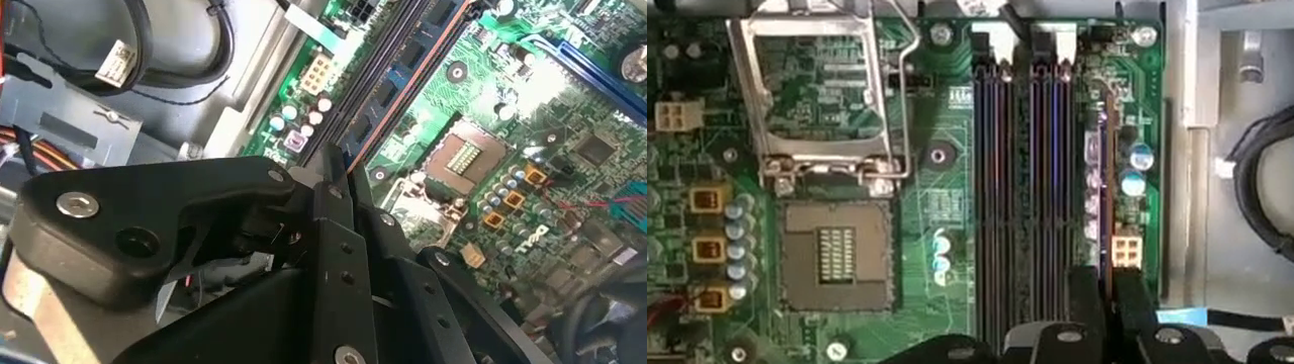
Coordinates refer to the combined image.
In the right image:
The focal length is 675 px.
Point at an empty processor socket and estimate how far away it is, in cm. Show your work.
Location: (835, 259)
Edges: (782, 256), (889, 256)
Apparent size = 889 − 782 = 107 px
Actual size ≈ 3.8 cm
Distance = focal length × actual size / apparent size = 675 × 3.8 / 107 = 24.0 cm
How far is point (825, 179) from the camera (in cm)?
23.9
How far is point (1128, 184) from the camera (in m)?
0.236
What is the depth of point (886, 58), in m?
0.231
